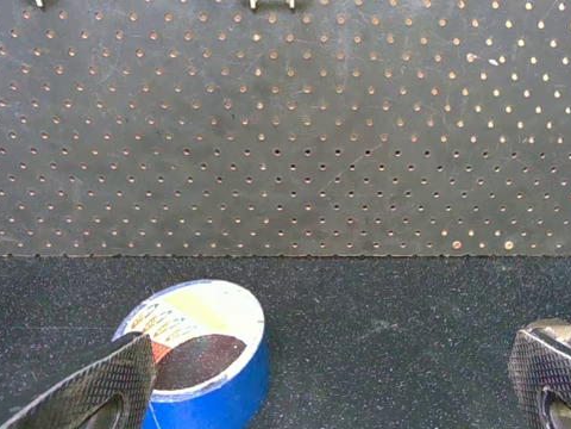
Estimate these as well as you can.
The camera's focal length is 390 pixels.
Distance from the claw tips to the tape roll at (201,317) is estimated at 19.8 cm.
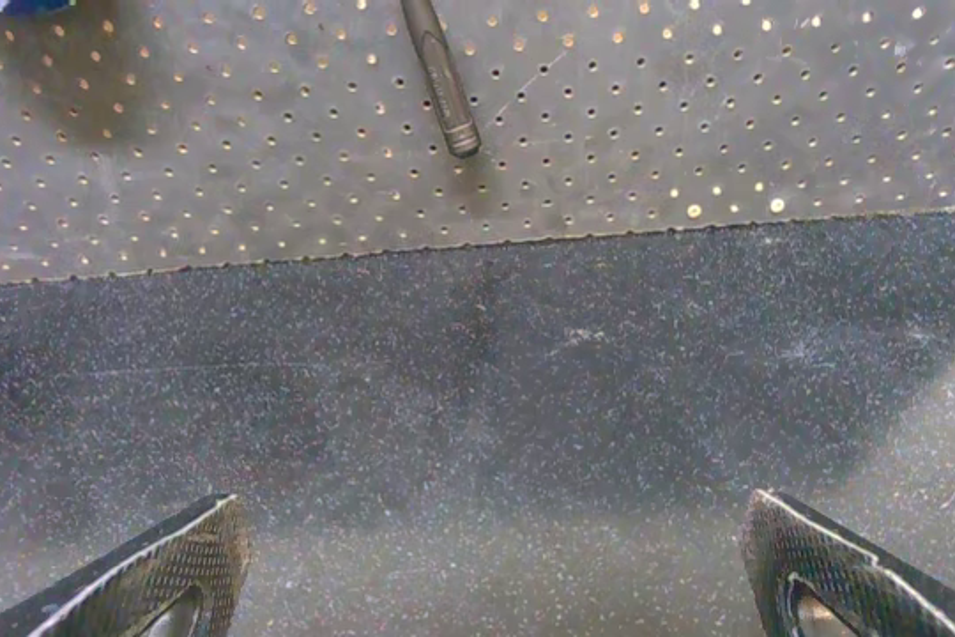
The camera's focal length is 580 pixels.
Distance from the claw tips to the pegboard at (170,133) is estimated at 31.8 cm.
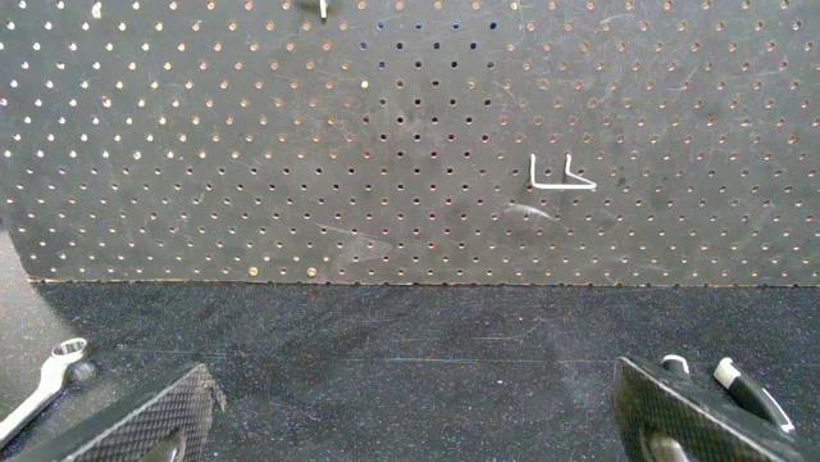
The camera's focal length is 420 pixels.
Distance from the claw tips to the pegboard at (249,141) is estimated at 27.7 cm.
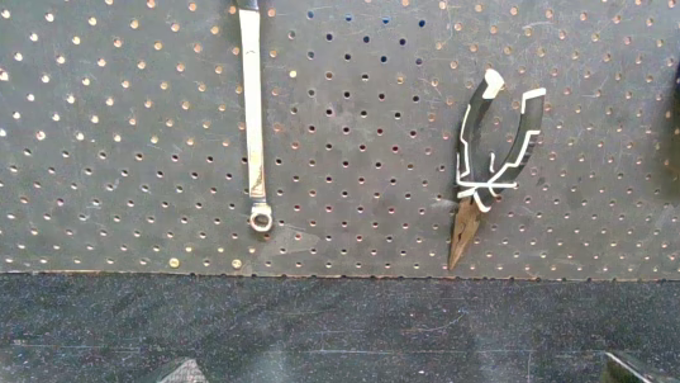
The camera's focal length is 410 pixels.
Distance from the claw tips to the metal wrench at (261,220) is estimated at 27.2 cm.
